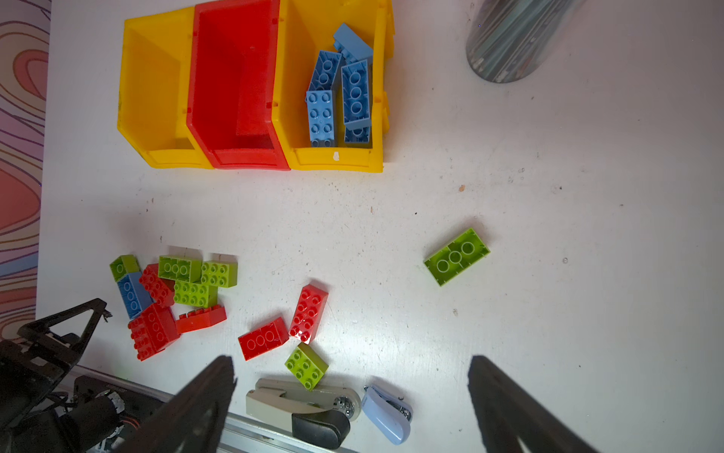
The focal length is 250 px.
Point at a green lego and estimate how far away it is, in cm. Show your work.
Location: (217, 272)
Edge pixels: (201, 273), (236, 275)
Span in pixels = sqrt((236 - 201)^2 + (275 - 273)^2) = 35 px
Actual span ≈ 5.2 cm
Depth = focal length * actual span / span in pixels = 250 * 5.2 / 35 = 37.1 cm
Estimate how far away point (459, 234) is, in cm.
30.0
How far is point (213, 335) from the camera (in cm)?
39.3
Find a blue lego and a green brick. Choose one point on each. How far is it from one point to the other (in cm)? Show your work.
Blue lego: pixel (137, 298), depth ≈ 40.7 cm
Green brick: pixel (466, 249), depth ≈ 28.5 cm
Offset in the image plane ≈ 47.8 cm
Depth offset = 40.7 - 28.5 = 12.2 cm
Straight-line distance = sqrt(offset in the image plane^2 + depth offset^2) = sqrt(47.8^2 + 12.2^2) = 49.3 cm
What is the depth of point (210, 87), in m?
0.333
